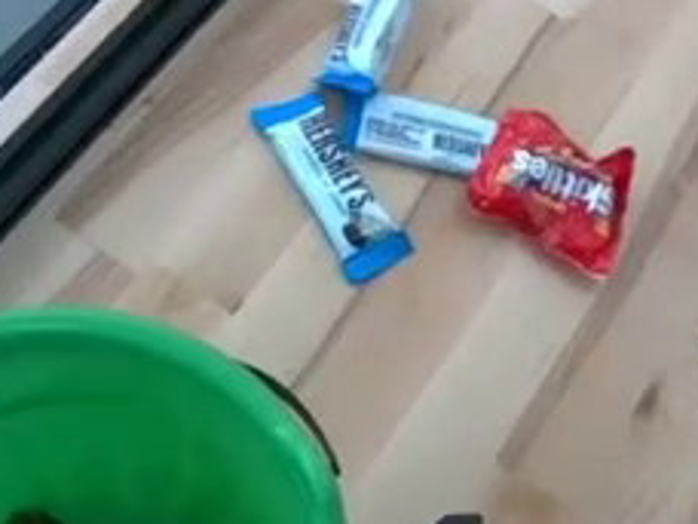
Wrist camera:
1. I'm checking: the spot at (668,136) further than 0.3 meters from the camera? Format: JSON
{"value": true}
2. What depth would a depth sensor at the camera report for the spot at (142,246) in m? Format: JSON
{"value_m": 0.464}
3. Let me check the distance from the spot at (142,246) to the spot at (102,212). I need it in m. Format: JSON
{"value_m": 0.023}
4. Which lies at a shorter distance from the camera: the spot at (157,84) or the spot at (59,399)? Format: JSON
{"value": "spot at (59,399)"}
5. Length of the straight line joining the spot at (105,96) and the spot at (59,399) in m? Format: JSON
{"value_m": 0.175}
